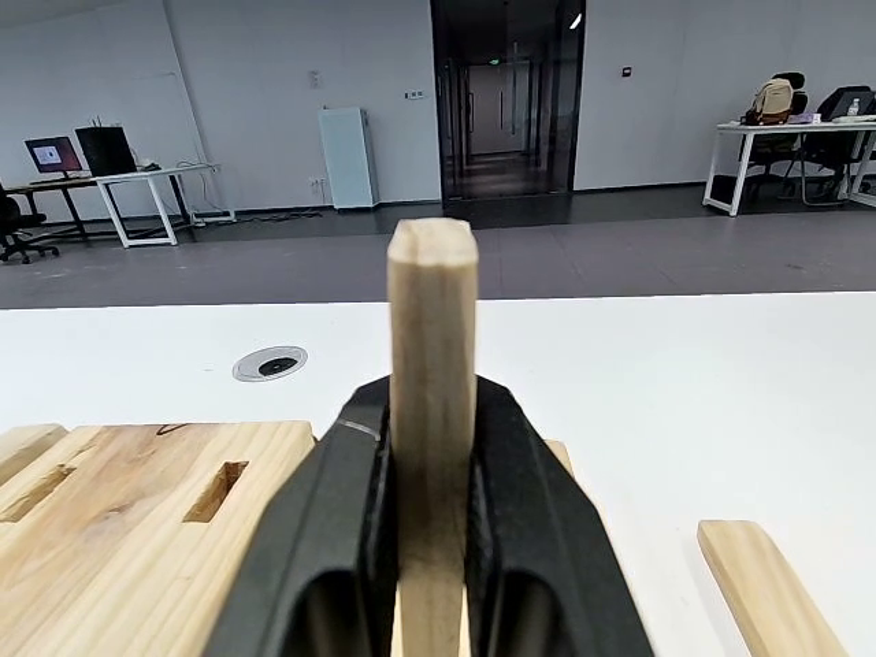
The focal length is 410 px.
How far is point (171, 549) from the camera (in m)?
0.145
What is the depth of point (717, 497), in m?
0.180
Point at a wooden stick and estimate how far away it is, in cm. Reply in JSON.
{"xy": [434, 315], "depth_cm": 6.2}
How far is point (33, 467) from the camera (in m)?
0.185
